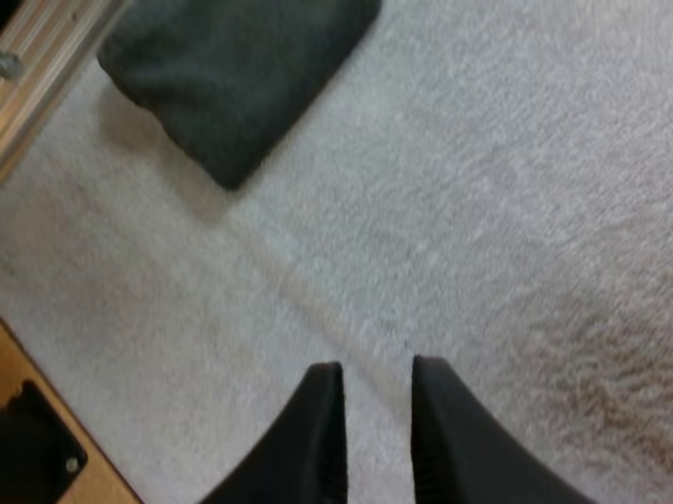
Prompt: farther from camera: point 585,299 or point 178,242?
Response: Point 178,242.

